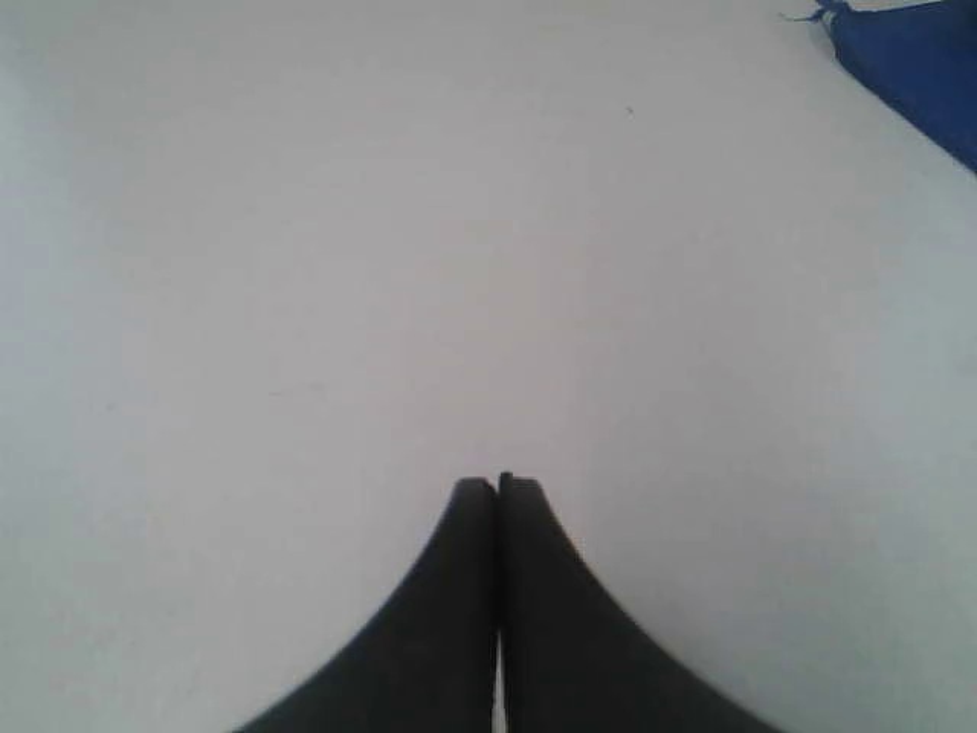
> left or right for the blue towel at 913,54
right
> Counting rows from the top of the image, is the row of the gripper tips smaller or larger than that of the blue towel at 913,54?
larger
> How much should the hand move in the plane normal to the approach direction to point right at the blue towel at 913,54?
22.8 cm right, then 6.9 cm up
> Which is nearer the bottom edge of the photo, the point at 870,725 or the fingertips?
the point at 870,725
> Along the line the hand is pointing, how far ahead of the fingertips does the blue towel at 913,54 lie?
33.3 cm
